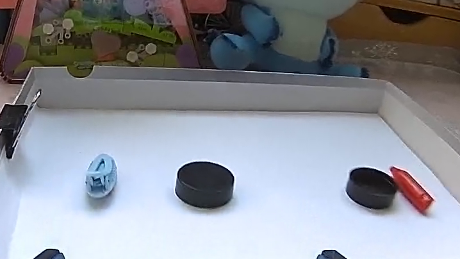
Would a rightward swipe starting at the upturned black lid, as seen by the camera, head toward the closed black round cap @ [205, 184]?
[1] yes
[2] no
[2] no
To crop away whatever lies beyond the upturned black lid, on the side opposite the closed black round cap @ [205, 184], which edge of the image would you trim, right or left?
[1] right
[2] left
[1] right
